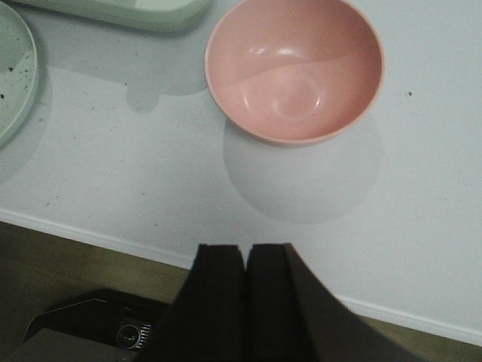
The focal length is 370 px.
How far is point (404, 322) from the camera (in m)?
0.273
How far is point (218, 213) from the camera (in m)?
0.303
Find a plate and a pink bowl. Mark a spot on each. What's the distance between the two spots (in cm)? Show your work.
Plate: pixel (19, 67), depth ≈ 34.5 cm
Pink bowl: pixel (295, 65), depth ≈ 32.7 cm
Difference in the image plane ≈ 25.4 cm
Depth difference = 34.5 - 32.7 = 1.8 cm
Distance = √(difference in the image plane² + depth difference²) = √(25.4² + 1.8²) = 25.5 cm
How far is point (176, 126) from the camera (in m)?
0.327
